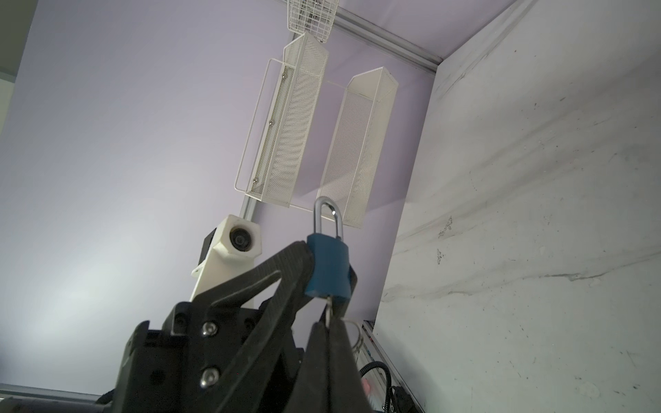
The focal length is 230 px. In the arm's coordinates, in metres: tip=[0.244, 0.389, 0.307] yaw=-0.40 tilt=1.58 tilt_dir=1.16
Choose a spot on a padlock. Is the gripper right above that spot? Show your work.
Padlock: at (327, 266)
Where the gripper would land: (323, 332)
Gap right in the image ≈ 0.016 m
Gap up in the image ≈ 0.019 m
Image right, in the arm's axes = (cos(yaw), sin(yaw)) = (cos(-0.40), sin(-0.40)) = (0.921, -0.389)
Image up, in the arm's axes = (-sin(yaw), cos(yaw)) = (0.389, 0.921)
Move = gap right × image right + gap up × image up = 0.016 × (0.921, -0.389) + 0.019 × (0.389, 0.921) = (0.022, 0.011) m
Goal = tip + move = (0.244, 0.389) + (0.022, 0.011) = (0.266, 0.400) m
Length of the move = √(0.022² + 0.011²) = 0.025 m
Lined up (within 0.02 m)? 0.025 ≥ 0.02, so no
